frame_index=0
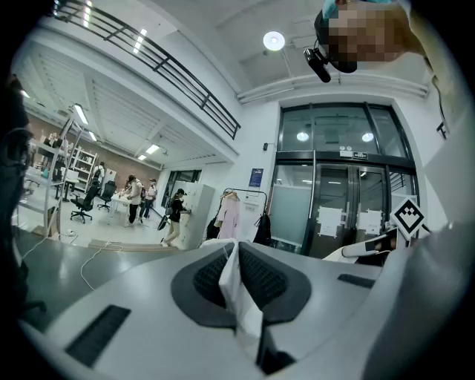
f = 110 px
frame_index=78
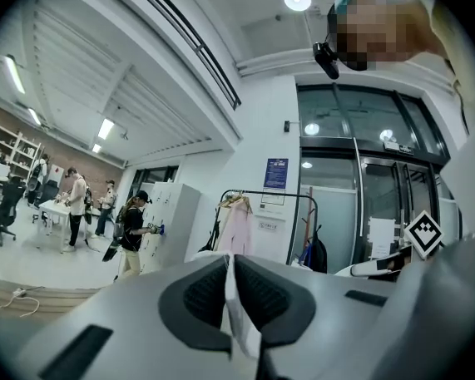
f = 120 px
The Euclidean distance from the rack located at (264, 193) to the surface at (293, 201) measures 0.49 m.
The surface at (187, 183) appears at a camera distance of 2.50 m.
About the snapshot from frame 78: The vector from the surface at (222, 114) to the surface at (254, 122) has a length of 0.74 m.
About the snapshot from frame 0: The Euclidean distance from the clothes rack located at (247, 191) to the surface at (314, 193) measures 1.51 m.
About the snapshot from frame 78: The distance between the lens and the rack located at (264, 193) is 1.32 m.
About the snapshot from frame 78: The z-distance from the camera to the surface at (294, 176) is 1.62 m.
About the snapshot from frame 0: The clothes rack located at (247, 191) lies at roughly 2.66 m from the camera.
